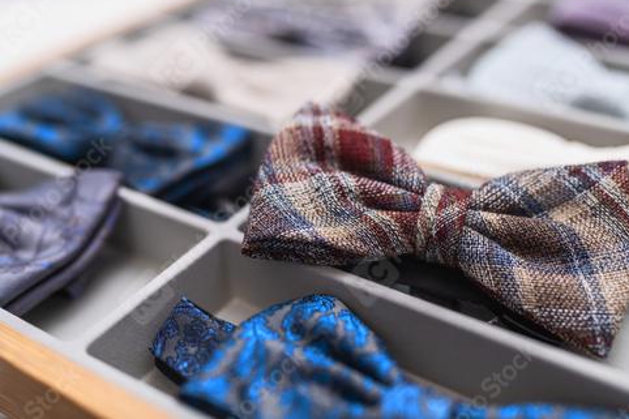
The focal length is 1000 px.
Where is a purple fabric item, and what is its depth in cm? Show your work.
Position in the image: (69, 272)
Edges: (16, 315), (120, 208)
Size in pixels = sqrt((120 - 16)^2 + (315 - 208)^2) = 149 px
Real size ≈ 4.6 cm
Distance from the camera = focal length * real size / size in pixels = 1000 * 4.6 / 149 = 30.9 cm
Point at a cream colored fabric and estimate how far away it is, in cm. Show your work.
Position in the image: (225, 71)
Edges: (94, 50), (347, 92)
Size in pixels = sqrt((347 - 94)^2 + (92 - 50)^2) = 256 px
Real size ≈ 11.1 cm
Distance from the camera = focal length * real size / size in pixels = 1000 * 11.1 / 256 = 43.4 cm
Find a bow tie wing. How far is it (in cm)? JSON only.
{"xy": [544, 246], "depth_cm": 28.4}
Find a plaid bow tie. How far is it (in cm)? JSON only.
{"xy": [466, 231], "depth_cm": 28.6}
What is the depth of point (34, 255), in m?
0.309
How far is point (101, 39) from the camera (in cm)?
45.4
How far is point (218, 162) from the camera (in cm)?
35.4
